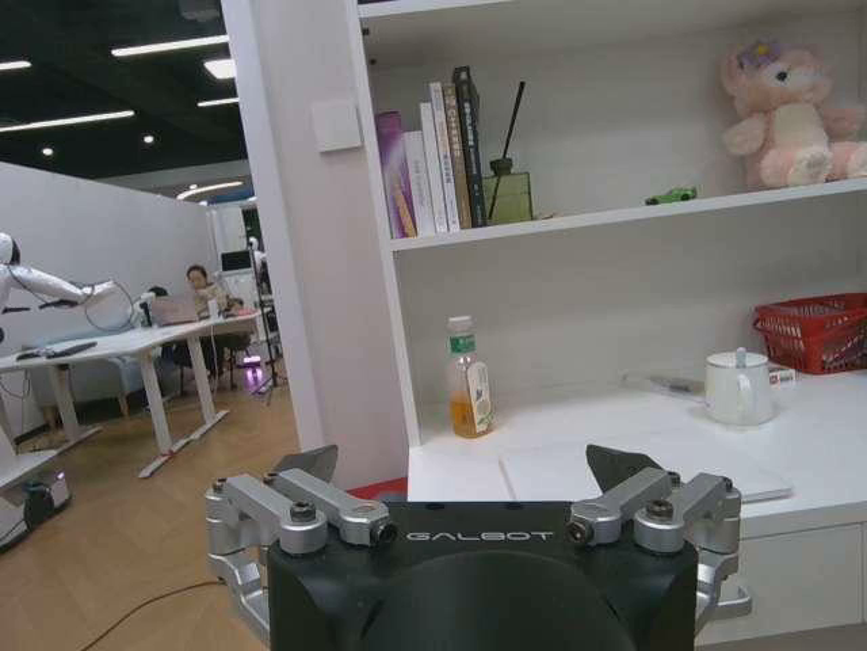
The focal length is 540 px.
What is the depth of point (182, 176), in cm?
554.6
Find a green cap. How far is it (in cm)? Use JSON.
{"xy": [461, 324], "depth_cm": 88.0}
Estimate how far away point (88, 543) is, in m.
2.285
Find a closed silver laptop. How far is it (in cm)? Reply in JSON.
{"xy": [557, 468], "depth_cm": 72.3}
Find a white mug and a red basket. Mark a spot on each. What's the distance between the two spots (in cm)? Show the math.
White mug: pixel (738, 387), depth ≈ 78.8 cm
Red basket: pixel (816, 332), depth ≈ 95.3 cm
Offset in the image plane ≈ 24.9 cm
Depth offset = 95.3 - 78.8 = 16.5 cm
Distance = sqrt(offset in the image plane^2 + depth offset^2) = sqrt(24.9^2 + 16.5^2) = 29.9 cm
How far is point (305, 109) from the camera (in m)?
1.029
